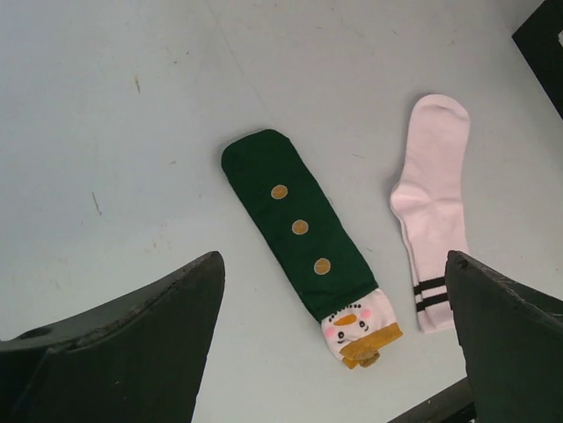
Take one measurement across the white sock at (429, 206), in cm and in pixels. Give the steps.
Real size ≈ 28.9 cm
Opposite edges: (428, 331), (430, 95)
Size in pixels = sqrt((430 - 428)^2 + (331 - 95)^2) = 236 px
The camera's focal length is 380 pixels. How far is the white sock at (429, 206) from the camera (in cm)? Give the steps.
Depth = focal length * real size / size in pixels = 380 * 28.9 / 236 = 46.5 cm
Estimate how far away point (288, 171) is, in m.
0.417
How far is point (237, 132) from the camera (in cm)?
42.7
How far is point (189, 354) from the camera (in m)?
0.113
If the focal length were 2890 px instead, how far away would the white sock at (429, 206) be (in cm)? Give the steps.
Depth = focal length * real size / size in pixels = 2890 * 28.9 / 236 = 353.9 cm
